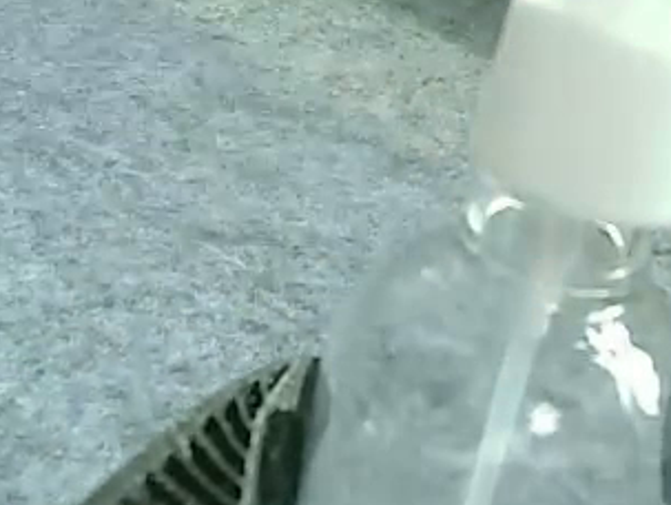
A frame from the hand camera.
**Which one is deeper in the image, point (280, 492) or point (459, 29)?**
Point (459, 29).

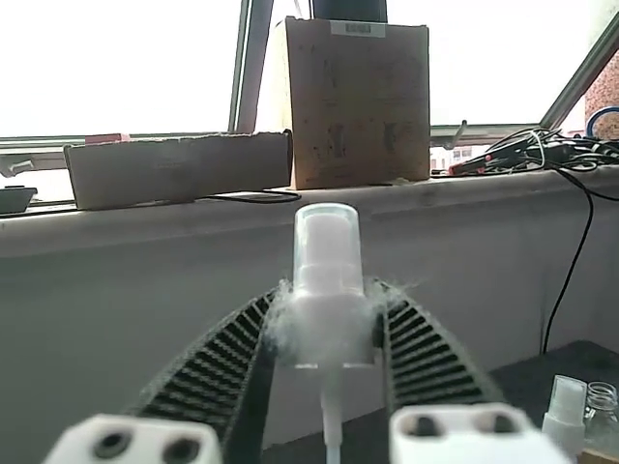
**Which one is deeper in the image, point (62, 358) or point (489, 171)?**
Point (489, 171).

